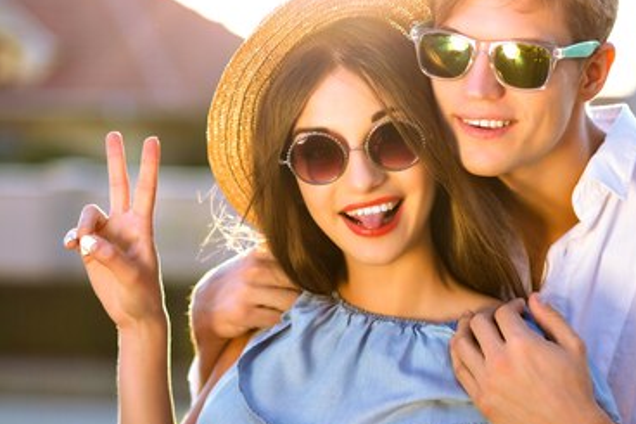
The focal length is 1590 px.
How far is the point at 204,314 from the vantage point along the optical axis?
309cm

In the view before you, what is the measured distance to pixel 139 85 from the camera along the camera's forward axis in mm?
26629

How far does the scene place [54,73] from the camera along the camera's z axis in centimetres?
2849

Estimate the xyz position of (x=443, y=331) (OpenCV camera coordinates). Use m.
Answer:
(0.21, 0.20, 2.71)

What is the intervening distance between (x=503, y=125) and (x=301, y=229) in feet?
1.55

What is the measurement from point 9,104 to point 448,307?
26855 millimetres

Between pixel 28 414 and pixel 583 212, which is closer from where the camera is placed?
pixel 583 212

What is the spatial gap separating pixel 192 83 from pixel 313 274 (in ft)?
75.7

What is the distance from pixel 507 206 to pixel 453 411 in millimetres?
519

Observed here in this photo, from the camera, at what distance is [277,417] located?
106 inches

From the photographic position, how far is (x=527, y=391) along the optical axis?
2388 mm

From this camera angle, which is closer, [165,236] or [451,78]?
[451,78]

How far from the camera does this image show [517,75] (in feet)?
8.68

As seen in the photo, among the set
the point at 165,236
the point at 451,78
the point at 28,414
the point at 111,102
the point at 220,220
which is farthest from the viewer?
the point at 111,102

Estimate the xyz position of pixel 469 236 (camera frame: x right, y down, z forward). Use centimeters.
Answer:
(27, 4, 278)

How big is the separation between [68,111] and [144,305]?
2550 cm

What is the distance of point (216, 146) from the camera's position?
3.12 meters

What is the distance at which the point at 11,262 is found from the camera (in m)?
19.9

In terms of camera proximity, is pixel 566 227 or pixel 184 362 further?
pixel 184 362

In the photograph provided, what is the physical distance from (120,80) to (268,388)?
24558 millimetres

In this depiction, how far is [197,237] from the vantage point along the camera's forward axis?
716 inches

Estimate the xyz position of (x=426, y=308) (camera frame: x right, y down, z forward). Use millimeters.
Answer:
(191, 172, 2808)

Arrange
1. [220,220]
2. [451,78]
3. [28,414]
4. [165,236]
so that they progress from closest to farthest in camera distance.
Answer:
1. [451,78]
2. [220,220]
3. [28,414]
4. [165,236]
